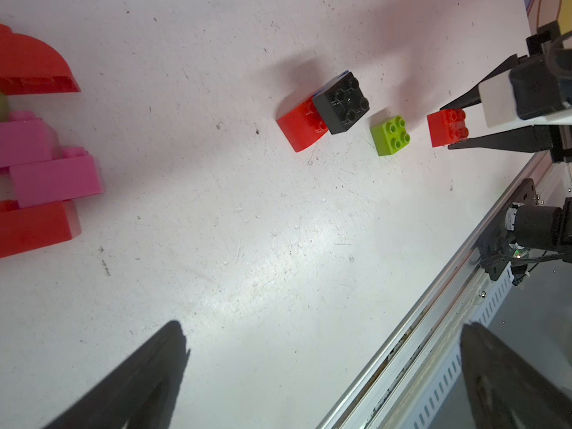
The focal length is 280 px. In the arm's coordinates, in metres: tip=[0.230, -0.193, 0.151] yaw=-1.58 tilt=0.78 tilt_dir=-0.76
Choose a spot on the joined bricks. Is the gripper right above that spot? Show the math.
Joined bricks: at (5, 150)
Spot straight below the gripper: (216, 263)
Gap right in the picture ~ -0.104 m
Gap up in the picture ~ 0.066 m
Picture right, in the arm's axes = (cos(yaw), sin(yaw)) = (cos(-1.58), sin(-1.58)) = (-0.009, -1.000)
Picture up, in the arm's axes = (-sin(yaw), cos(yaw)) = (1.000, -0.009)
Move = gap right * picture right + gap up * picture up = -0.104 * (-0.009, -1.000) + 0.066 * (1.000, -0.009) = (0.067, 0.103) m
Target = tip + move = (0.230, -0.193) + (0.067, 0.103) = (0.297, -0.090) m
Distance to move = sqrt(0.067**2 + 0.103**2) = 0.123 m
Lined up (within 0.02 m)? 0.123 >= 0.02, so no
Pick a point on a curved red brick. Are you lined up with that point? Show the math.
Curved red brick: at (299, 130)
Spot straight below the gripper: (216, 263)
Gap right in the picture ~ 0.061 m
Gap up in the picture ~ 0.098 m
Picture right, in the arm's axes = (cos(yaw), sin(yaw)) = (cos(-1.58), sin(-1.58)) = (-0.009, -1.000)
Picture up, in the arm's axes = (-sin(yaw), cos(yaw)) = (1.000, -0.009)
Move = gap right * picture right + gap up * picture up = 0.061 * (-0.009, -1.000) + 0.098 * (1.000, -0.009) = (0.097, -0.062) m
Target = tip + move = (0.230, -0.193) + (0.097, -0.062) = (0.327, -0.255) m
Distance to move = sqrt(0.097**2 + (-0.062)**2) = 0.115 m
Lined up (within 0.02 m)? 0.115 >= 0.02, so no
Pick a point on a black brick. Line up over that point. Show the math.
Black brick: at (342, 108)
Spot straight below the gripper: (216, 263)
Gap right in the picture ~ 0.077 m
Gap up in the picture ~ 0.109 m
Picture right, in the arm's axes = (cos(yaw), sin(yaw)) = (cos(-1.58), sin(-1.58)) = (-0.009, -1.000)
Picture up, in the arm's axes = (-sin(yaw), cos(yaw)) = (1.000, -0.009)
Move = gap right * picture right + gap up * picture up = 0.077 * (-0.009, -1.000) + 0.109 * (1.000, -0.009) = (0.108, -0.078) m
Target = tip + move = (0.230, -0.193) + (0.108, -0.078) = (0.338, -0.271) m
Distance to move = sqrt(0.108**2 + (-0.078)**2) = 0.133 m
Lined up already (within 0.02 m)? 0.133 >= 0.02, so no
